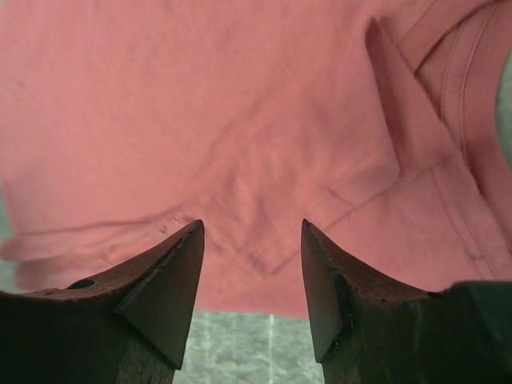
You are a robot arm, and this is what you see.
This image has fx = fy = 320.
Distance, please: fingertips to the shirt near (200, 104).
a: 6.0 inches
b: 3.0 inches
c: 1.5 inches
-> a
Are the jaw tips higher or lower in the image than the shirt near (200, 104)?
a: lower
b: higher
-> a
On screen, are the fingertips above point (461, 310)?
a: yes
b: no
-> a
